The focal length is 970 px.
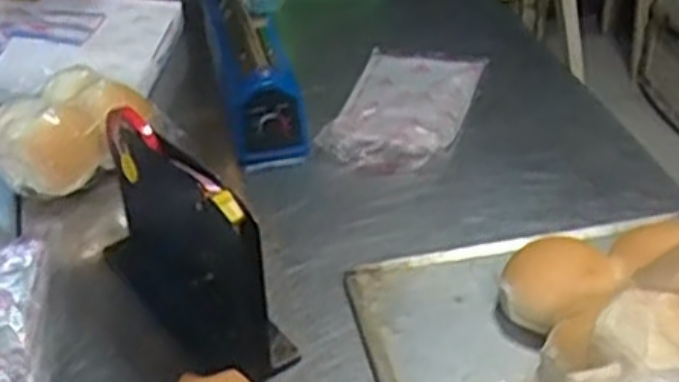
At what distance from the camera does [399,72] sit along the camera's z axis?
1.030 m

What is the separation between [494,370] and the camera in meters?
0.720

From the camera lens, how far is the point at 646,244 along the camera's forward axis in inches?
28.08

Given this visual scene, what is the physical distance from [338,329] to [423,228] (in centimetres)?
21.3

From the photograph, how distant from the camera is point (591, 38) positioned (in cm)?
198.9

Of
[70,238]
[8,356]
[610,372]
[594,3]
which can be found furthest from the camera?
[594,3]

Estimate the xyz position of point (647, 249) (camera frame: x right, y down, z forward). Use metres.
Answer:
(0.224, 0.043, 0.710)

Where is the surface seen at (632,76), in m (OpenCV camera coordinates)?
(0.607, -0.236, 2.039)

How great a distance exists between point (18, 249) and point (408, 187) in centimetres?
36.2

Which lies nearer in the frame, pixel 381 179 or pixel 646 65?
pixel 381 179

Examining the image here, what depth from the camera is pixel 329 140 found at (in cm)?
94.7

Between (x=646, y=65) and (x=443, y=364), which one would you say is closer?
(x=443, y=364)

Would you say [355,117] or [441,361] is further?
[355,117]

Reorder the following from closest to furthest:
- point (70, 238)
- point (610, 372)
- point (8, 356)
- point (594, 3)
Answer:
point (610, 372)
point (8, 356)
point (70, 238)
point (594, 3)

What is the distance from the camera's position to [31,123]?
0.845 meters

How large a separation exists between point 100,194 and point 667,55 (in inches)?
55.76

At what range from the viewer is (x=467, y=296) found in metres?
0.766

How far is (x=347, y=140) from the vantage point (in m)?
0.947

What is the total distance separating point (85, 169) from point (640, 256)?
48.5cm

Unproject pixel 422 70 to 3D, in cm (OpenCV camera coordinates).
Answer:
(8.7, -12.7, 103.3)

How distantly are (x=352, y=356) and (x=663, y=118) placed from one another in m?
1.467

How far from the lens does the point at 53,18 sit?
105.9 centimetres

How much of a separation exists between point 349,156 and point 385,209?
0.062 meters
